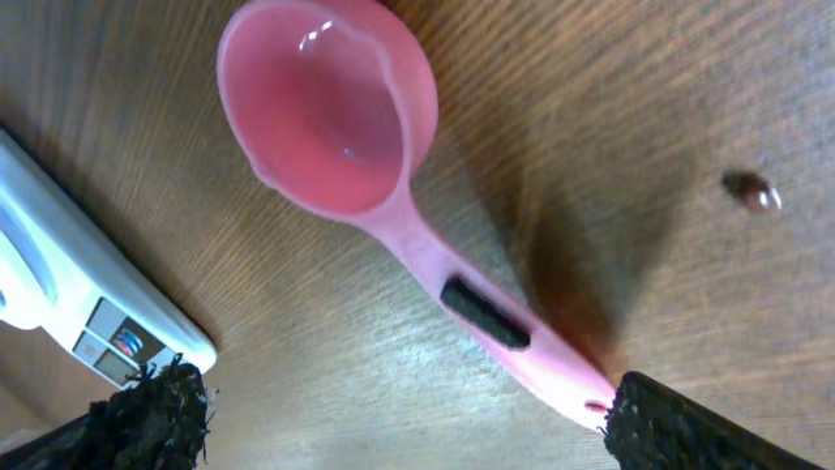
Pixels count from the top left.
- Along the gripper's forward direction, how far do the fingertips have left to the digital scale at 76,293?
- Along where the gripper points, the separation between its tips and the digital scale at 76,293 is 117 millimetres.
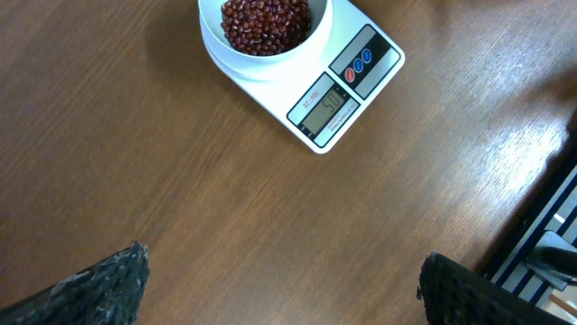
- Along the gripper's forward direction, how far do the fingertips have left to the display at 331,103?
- Along where the gripper points, the separation between its tips and the display at 331,103 is 254 millimetres.
